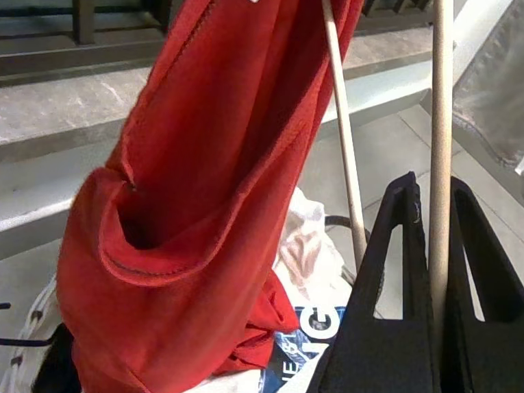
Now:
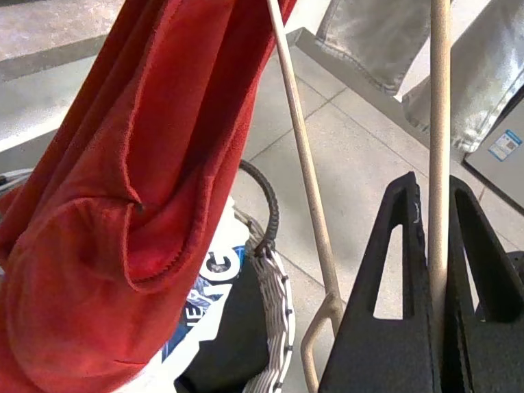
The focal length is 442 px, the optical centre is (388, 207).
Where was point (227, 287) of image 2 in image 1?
[323, 346]
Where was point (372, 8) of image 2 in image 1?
[502, 85]
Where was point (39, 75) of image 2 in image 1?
hidden
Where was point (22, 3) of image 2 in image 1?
hidden
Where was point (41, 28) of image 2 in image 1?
hidden
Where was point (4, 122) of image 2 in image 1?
hidden
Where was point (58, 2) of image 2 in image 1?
hidden
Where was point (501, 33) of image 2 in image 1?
out of view
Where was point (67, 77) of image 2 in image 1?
hidden
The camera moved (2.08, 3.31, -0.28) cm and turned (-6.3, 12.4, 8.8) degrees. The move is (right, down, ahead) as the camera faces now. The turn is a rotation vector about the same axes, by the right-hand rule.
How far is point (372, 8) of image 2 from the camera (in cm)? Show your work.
In image 1: (502, 85)
Lens distortion: small
Without the rotation = (502, 85) rotated by (6.3, -12.4, -8.8) degrees = (383, 26)
Parallax in y = 26 - 8 = 18 px
Pixels from centre = 26 - 207 = -181 px
Depth = (focal length * move down - pixels from centre * move ahead) / parallax = (442 * 3.31 - (-181) * (-0.28)) / 18 = (1463.02 - 50.68) / 18 = 1412.34 / 18 = 78.5 cm
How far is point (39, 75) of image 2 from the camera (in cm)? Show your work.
In image 1: hidden, so can't triangulate
Depth: about 69.2 cm
